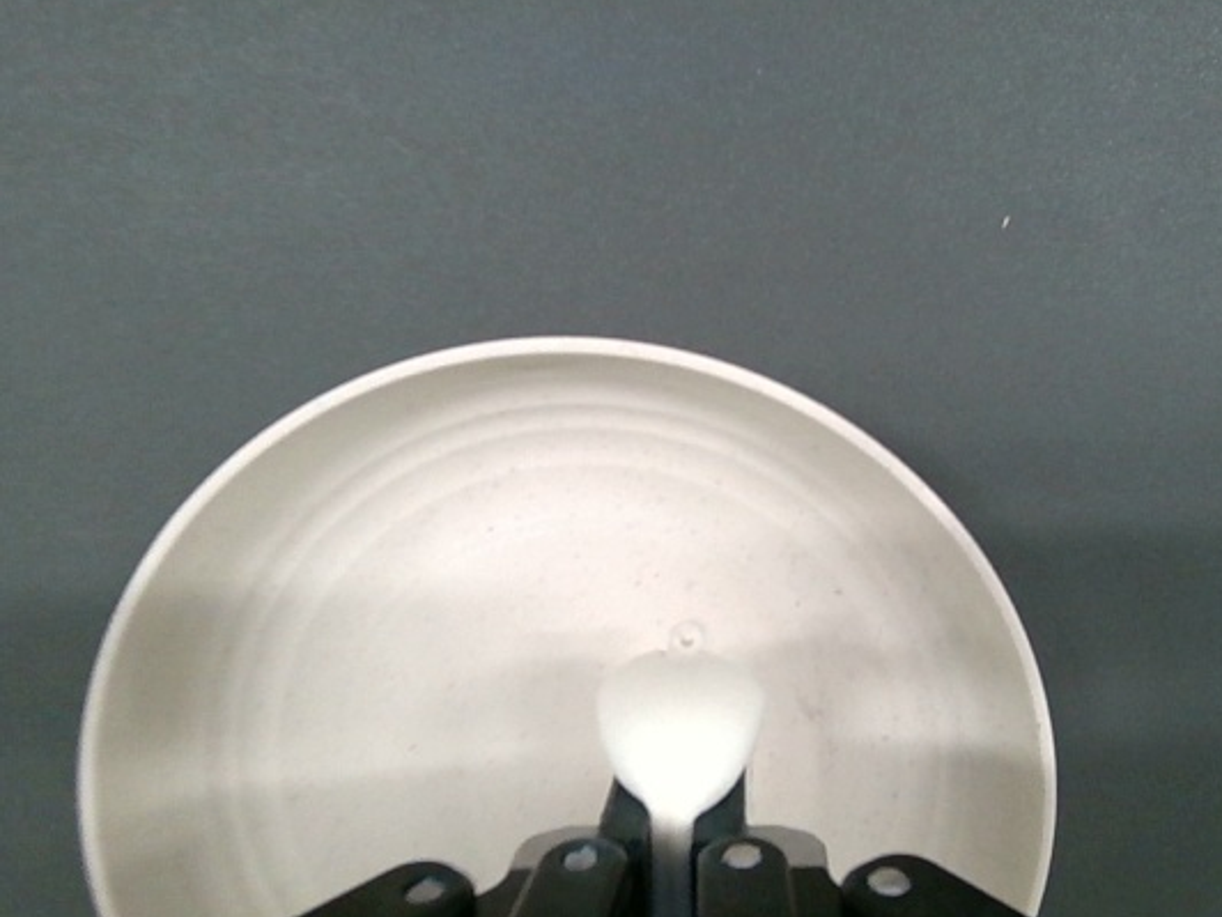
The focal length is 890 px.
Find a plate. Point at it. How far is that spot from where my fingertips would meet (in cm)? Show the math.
Where the fingertips would meet: pixel (686, 831), depth ~ 16.4 cm
Plate: pixel (359, 646), depth ~ 19.6 cm
Forward = object depth - fingertip depth = 19.6 - 16.4 = 3.2 cm
Right of the fingertips ~ -7.4 cm
Down from the fingertips ~ -2.9 cm
Total distance = sqrt(forward**2 + right**2 + down**2) = sqrt(3.2**2 + (-7.4)**2 + (-2.9)**2) = 8.6 cm
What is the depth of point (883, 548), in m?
0.19
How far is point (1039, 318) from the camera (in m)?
0.19
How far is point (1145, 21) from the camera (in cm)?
18.2
